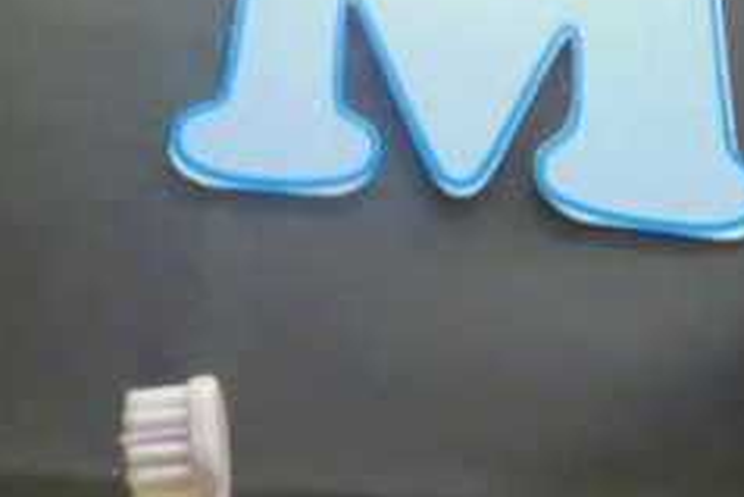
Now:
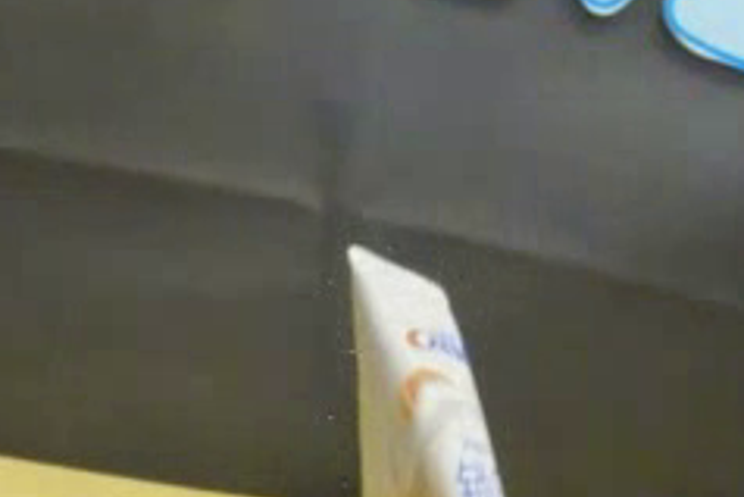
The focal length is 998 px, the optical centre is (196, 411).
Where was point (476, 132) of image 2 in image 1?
[337, 360]
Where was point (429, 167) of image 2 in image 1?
[287, 413]
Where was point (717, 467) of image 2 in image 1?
out of view
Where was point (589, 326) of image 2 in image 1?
out of view
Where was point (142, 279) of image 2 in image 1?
out of view
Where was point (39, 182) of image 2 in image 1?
out of view
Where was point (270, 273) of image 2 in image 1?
out of view
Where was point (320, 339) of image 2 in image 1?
out of view
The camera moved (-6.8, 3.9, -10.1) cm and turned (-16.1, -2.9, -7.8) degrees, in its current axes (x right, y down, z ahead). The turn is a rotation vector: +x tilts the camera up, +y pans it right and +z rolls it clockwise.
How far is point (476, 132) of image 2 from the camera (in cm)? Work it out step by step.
Same point in image 1: (337, 360)
Lens distortion: too large to triangulate
Depth ≈ 65.1 cm
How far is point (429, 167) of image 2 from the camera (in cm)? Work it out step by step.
Same point in image 1: (287, 413)
Lens distortion: too large to triangulate
Depth ≈ 65.8 cm
